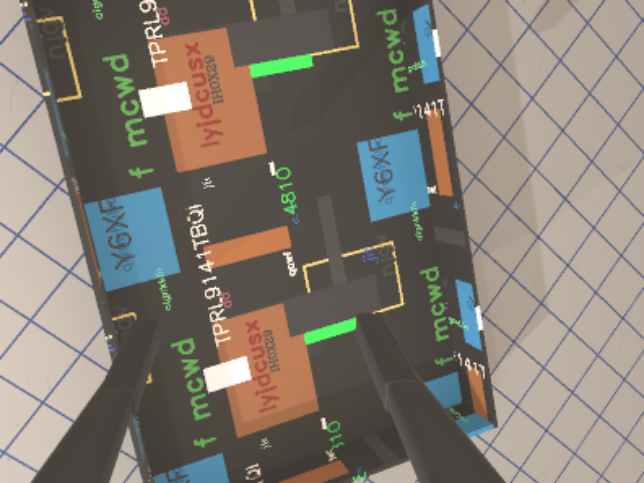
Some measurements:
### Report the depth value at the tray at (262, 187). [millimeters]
Roughly 210 mm.

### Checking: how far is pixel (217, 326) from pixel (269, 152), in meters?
Roughly 0.074 m.

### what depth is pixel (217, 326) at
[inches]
Roughly 8.3 in.

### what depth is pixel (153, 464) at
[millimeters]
Roughly 210 mm.

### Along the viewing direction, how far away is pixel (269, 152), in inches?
Roughly 8.2 in.

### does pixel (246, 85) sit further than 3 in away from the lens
Yes.

